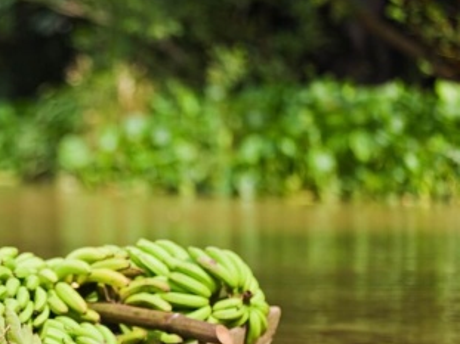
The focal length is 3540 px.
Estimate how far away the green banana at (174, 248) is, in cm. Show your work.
Endpoints: (157, 239), (189, 259)
Real size ≈ 15.8 cm
Apparent size = √((189 − 157)² + (259 − 239)²) = 38 px
Distance = focal length × real size / apparent size = 3540 × 15.8 / 38 = 1471.9 cm
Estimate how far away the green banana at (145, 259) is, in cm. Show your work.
Endpoints: (126, 249), (168, 274)
Real size ≈ 20.3 cm
Apparent size = √((168 − 126)² + (274 − 249)²) = 49 px
Distance = focal length × real size / apparent size = 3540 × 20.3 / 49 = 1466.6 cm
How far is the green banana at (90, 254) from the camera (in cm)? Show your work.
Endpoints: (66, 255), (111, 255)
Real size ≈ 18.9 cm
Apparent size = 111 − 66 = 45 px
Distance = focal length × real size / apparent size = 3540 × 18.9 / 45 = 1486.8 cm
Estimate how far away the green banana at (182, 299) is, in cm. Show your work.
Endpoints: (161, 296), (208, 303)
Real size ≈ 19.7 cm
Apparent size = √((208 − 161)² + (303 − 296)²) = 48 px
Distance = focal length × real size / apparent size = 3540 × 19.7 / 48 = 1452.9 cm
